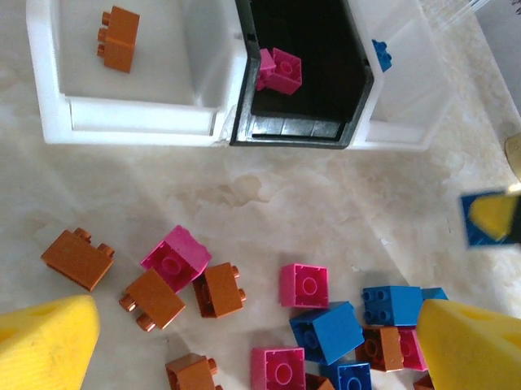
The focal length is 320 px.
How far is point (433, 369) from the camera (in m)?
0.087
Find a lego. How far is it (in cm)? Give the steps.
Location: (310, 286)
Edges: (279, 286), (328, 286)
Size in pixels = 328 − 279 = 49 px
Physical size ≈ 3.8 cm
Depth = focal length × physical size ÷ size in pixels = 320 × 3.8 ÷ 49 = 24.8 cm
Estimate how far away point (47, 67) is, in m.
0.168
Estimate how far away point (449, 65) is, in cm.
51.6
